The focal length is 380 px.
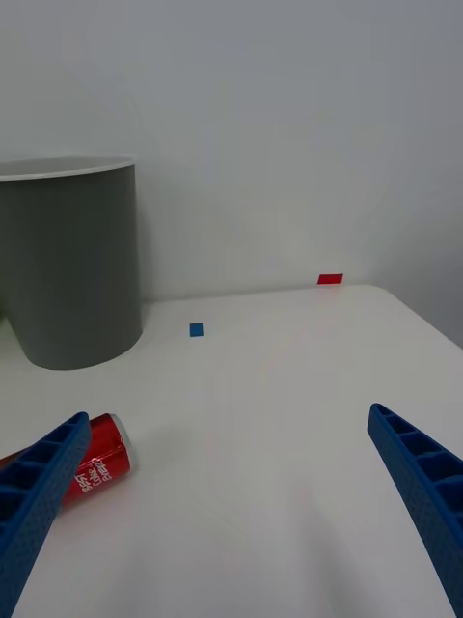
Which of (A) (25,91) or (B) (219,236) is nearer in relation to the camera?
(A) (25,91)

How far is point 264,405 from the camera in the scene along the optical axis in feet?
1.305

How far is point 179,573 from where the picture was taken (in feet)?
0.822

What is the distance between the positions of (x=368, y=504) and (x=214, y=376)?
8.32 inches

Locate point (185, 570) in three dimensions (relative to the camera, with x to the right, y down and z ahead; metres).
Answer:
(-0.028, 0.174, 0.252)

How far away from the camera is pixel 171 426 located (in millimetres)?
373

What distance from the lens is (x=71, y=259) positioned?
39.5 centimetres

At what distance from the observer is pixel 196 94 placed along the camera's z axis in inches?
19.68

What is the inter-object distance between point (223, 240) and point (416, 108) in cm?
33.9

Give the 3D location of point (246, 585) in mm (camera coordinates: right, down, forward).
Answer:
(12, 177, 243)

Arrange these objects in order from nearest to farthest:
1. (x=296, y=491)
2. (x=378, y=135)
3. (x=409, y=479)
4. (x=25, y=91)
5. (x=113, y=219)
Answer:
(x=409, y=479) < (x=296, y=491) < (x=113, y=219) < (x=25, y=91) < (x=378, y=135)

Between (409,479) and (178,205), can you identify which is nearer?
(409,479)

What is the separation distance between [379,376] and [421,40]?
44.8 cm

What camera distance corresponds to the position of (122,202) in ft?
1.367

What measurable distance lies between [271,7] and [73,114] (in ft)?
0.929

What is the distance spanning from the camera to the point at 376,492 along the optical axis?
300 millimetres

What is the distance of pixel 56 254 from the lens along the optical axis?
1.263 feet

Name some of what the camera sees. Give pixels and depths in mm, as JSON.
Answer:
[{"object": "gray bin", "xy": [68, 269], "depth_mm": 399}, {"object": "can", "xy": [95, 468], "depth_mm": 290}]
